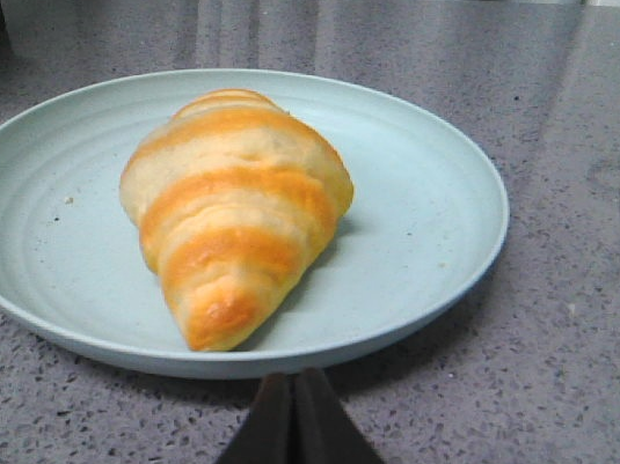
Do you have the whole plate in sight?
Yes
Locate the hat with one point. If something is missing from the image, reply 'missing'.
missing
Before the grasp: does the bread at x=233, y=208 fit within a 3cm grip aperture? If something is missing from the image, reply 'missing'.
No
